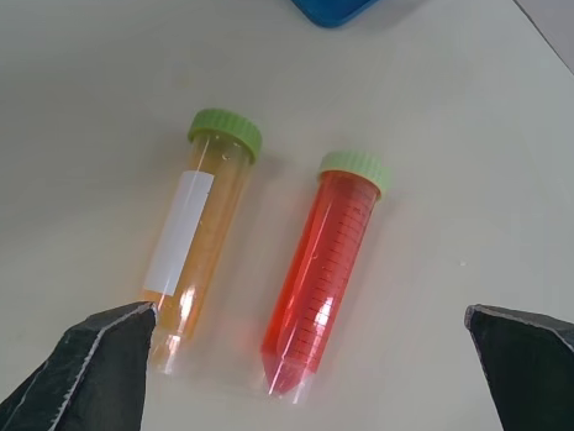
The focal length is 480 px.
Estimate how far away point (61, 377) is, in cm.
6.6
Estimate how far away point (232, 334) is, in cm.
23.1
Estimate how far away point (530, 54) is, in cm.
29.8
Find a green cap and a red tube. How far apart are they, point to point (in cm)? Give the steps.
Green cap: pixel (210, 120), depth ≈ 22.0 cm
Red tube: pixel (316, 280), depth ≈ 22.1 cm
Gap in the image plane ≈ 8.8 cm
Depth gap = 22.1 - 22.0 = 0.1 cm
Total distance = sqrt(gap in the image plane^2 + depth gap^2) = sqrt(8.8^2 + 0.1^2) = 8.8 cm
